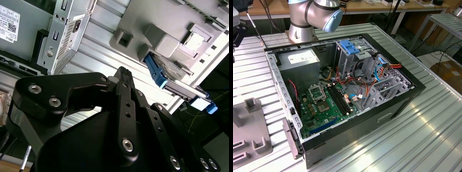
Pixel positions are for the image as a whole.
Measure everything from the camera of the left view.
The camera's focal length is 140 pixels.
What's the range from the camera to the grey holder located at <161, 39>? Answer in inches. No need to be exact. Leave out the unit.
8
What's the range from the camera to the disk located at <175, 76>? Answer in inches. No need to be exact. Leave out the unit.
9
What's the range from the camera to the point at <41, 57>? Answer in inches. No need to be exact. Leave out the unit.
8
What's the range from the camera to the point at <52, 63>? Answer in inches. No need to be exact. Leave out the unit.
8
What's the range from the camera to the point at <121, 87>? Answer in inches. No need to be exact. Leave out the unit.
5
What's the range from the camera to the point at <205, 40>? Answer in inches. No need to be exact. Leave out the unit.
13
